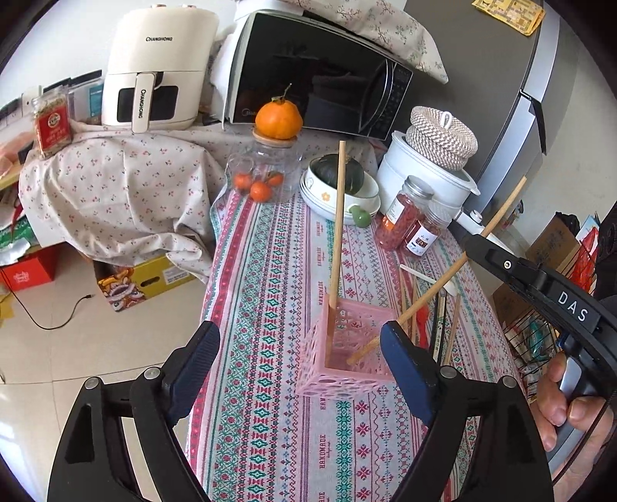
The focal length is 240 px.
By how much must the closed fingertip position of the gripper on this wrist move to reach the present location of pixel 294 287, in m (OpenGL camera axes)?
(-0.010, -0.003, -0.203)

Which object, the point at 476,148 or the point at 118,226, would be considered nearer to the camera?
the point at 476,148

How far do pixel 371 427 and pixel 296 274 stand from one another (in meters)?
0.237

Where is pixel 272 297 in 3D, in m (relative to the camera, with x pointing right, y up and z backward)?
(-0.039, -0.048, -0.312)

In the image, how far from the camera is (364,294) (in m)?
0.363

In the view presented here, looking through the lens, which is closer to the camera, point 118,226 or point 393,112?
point 118,226

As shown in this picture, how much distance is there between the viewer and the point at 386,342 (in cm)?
10.4

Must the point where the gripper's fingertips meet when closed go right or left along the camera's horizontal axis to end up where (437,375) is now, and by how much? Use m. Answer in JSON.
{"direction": "right", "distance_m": 0.050}

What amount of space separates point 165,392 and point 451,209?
21.93 inches

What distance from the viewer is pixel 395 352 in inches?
3.68

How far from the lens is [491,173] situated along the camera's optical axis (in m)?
0.489

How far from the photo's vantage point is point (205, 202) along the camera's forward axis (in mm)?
483

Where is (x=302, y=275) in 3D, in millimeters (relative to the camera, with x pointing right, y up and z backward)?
(1, -21, -352)

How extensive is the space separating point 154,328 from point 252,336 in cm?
41.6

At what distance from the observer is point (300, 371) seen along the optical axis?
0.826 feet

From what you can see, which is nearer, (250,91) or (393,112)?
(250,91)

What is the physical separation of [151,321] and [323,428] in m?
0.527

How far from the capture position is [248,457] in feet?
0.562

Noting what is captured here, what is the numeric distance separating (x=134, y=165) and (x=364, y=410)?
1.812 feet

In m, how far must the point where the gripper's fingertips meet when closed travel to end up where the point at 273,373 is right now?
0.151

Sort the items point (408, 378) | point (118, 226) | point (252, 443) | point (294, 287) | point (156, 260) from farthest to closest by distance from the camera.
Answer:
point (156, 260)
point (118, 226)
point (294, 287)
point (252, 443)
point (408, 378)

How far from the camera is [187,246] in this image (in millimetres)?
525

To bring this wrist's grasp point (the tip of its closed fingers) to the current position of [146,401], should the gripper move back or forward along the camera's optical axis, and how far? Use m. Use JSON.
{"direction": "back", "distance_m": 0.076}

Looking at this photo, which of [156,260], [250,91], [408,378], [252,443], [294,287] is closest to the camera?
[408,378]

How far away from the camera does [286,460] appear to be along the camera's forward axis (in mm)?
178

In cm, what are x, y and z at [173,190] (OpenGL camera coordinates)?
(-27.7, 15.1, -44.4)

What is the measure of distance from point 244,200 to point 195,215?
0.470 feet
